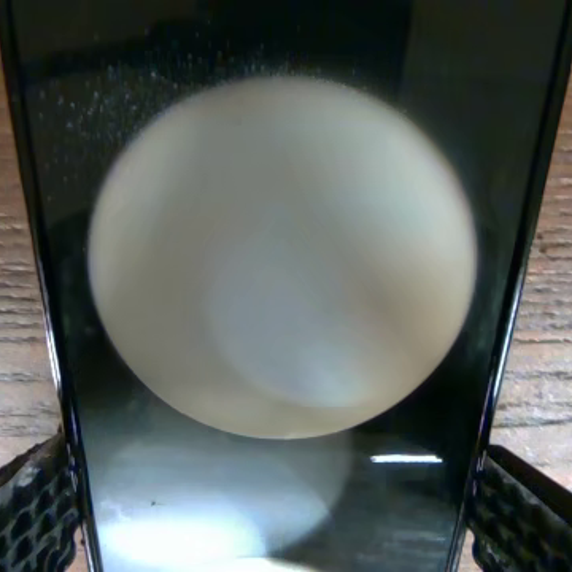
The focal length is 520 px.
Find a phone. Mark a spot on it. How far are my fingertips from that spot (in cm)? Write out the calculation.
Where the fingertips would meet: at (280, 469), depth ≈ 9.5 cm
Phone: at (342, 501), depth ≈ 9.5 cm
Ahead = object depth − fingertip depth = 9.5 − 9.5 = 0.0 cm
Right of the fingertips ≈ 1.1 cm
Down from the fingertips ≈ 0.6 cm
Total distance = √(ahead² + right² + down²) = √(0.0² + 1.1² + 0.6²) = 1.3 cm
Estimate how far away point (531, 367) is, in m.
0.090
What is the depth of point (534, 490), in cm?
7.7
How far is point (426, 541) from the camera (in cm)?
10.0
